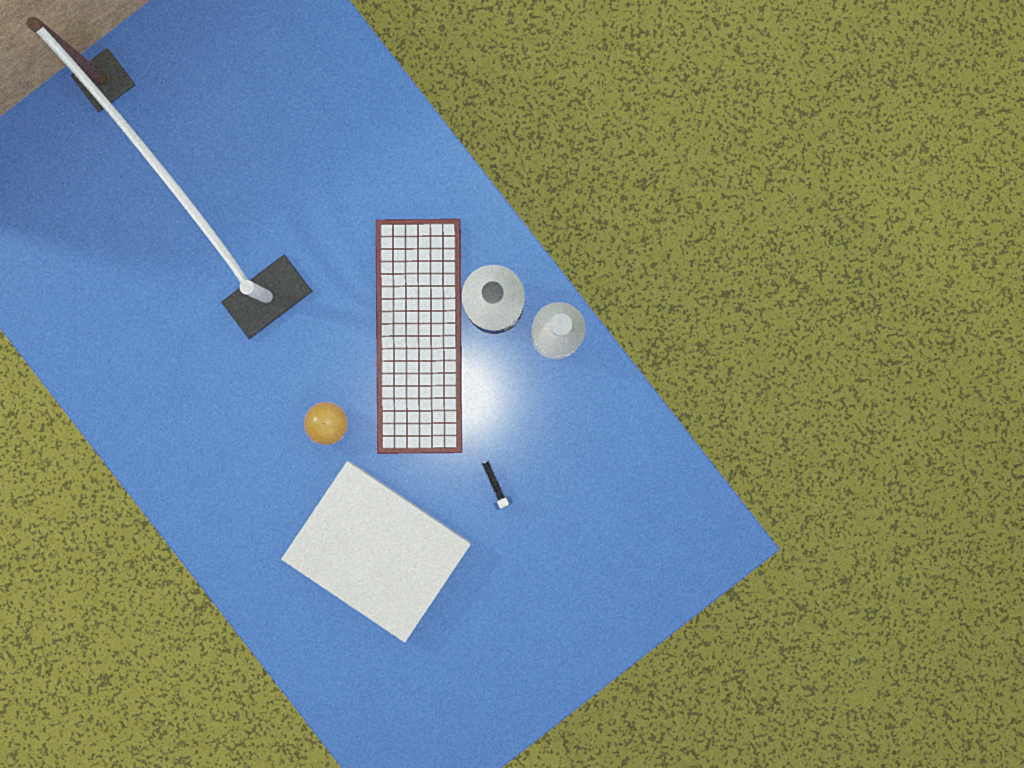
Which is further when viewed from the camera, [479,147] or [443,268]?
[479,147]

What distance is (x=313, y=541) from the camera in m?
2.614

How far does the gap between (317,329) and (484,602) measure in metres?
0.490

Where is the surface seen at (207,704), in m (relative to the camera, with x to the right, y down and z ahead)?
(-0.577, 0.607, 3.290)

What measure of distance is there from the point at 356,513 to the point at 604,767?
0.949m

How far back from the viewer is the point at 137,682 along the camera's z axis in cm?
329.0

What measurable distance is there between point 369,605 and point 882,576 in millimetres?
1143

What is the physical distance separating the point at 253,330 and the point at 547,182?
862 mm

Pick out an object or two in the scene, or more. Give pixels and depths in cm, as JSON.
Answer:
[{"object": "bottle", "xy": [493, 299], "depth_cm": 234.9}, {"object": "box", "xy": [376, 551], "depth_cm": 261.4}]

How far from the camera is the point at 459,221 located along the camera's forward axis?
2.649 meters

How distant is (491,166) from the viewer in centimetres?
330.8

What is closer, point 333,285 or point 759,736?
point 333,285

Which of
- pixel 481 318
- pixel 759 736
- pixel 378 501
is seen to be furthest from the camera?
pixel 759 736

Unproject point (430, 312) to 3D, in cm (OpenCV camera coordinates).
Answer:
(-12.4, -10.9, 264.6)

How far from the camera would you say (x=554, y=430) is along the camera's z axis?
2657mm

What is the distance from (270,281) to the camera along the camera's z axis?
2.646 m

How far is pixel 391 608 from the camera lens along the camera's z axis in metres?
2.612

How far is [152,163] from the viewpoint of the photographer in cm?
243.8
